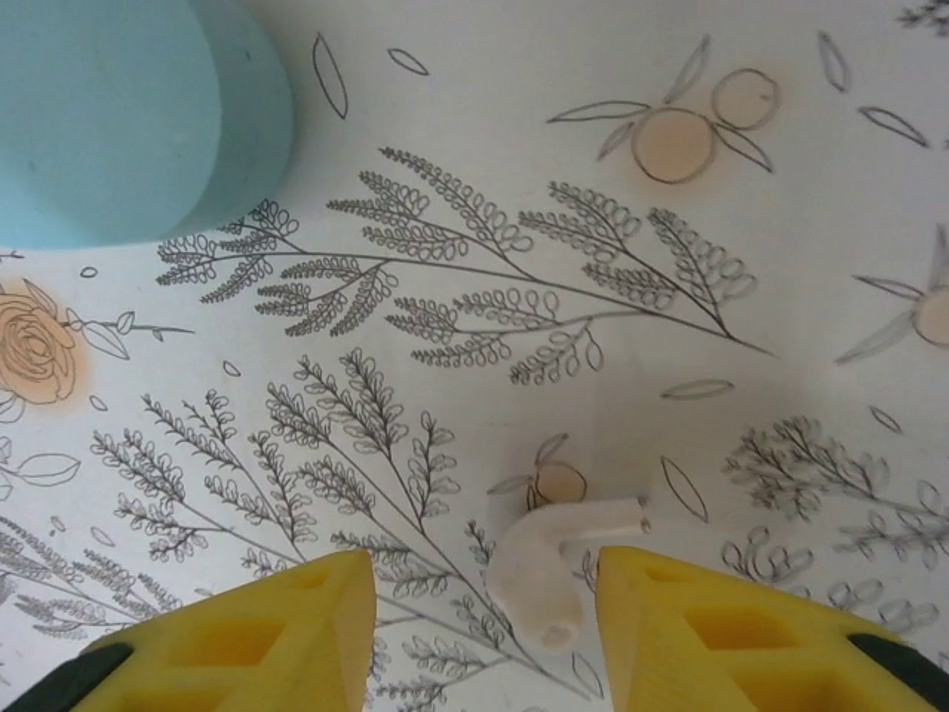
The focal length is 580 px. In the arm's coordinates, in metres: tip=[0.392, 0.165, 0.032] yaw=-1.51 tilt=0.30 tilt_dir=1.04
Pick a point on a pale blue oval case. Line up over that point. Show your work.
Pale blue oval case: at (146, 110)
Spot straight below the gripper: (508, 518)
Gap right in the image ≈ -0.045 m
Gap up in the image ≈ 0.072 m
Image right, in the arm's axes = (cos(yaw), sin(yaw)) = (cos(-1.51), sin(-1.51)) = (0.061, -0.998)
Image up, in the arm's axes = (-sin(yaw), cos(yaw)) = (0.998, 0.061)
Move = gap right · image right + gap up · image up = -0.045 · (0.061, -0.998) + 0.072 · (0.998, 0.061) = (0.069, 0.049) m
Goal = tip + move = (0.392, 0.165) + (0.069, 0.049) = (0.461, 0.214) m
Distance to move = √(0.069² + 0.049²) = 0.085 m
Lined up to begin with (within 0.02 m)? 0.085 ≥ 0.02, so no
